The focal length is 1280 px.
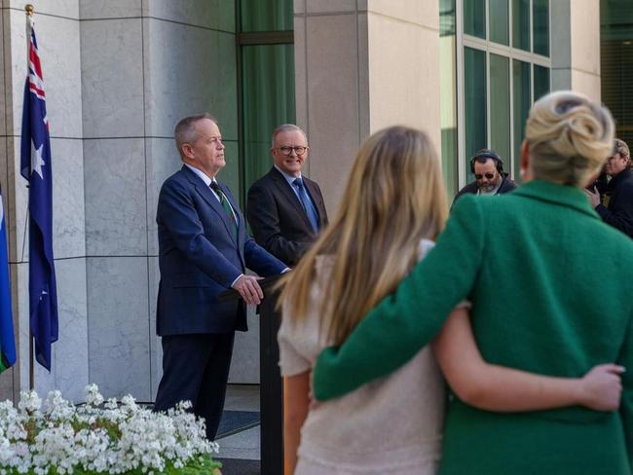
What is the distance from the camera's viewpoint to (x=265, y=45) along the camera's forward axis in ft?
37.1

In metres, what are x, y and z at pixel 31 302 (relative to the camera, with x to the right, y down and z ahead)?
(-1.79, 0.41, 8.07)

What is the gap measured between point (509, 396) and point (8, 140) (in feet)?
22.6

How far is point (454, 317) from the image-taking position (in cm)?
280

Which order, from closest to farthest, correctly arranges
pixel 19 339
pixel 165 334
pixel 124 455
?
1. pixel 124 455
2. pixel 165 334
3. pixel 19 339

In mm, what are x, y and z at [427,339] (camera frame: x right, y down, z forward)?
(240, 221, 2785)

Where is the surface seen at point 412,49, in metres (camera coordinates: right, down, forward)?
(0.81, -1.59, 10.86)

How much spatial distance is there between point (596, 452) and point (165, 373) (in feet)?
15.0

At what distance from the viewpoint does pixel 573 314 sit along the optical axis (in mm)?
2818

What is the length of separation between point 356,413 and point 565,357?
1.64ft

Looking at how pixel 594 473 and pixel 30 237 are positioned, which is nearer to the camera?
pixel 594 473

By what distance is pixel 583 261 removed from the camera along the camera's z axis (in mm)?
2830

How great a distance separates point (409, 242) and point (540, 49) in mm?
14364

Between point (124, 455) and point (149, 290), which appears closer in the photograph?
point (124, 455)

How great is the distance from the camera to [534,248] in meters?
2.81

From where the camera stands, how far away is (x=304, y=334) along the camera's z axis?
3047 mm

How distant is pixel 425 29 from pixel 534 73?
5477mm

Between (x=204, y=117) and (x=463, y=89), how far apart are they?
6212mm

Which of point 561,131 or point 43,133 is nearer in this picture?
point 561,131

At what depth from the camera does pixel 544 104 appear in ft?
9.35

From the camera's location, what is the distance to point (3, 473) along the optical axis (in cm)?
522

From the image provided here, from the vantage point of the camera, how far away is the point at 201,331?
707 centimetres

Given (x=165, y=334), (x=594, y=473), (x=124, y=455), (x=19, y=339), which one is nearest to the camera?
(x=594, y=473)
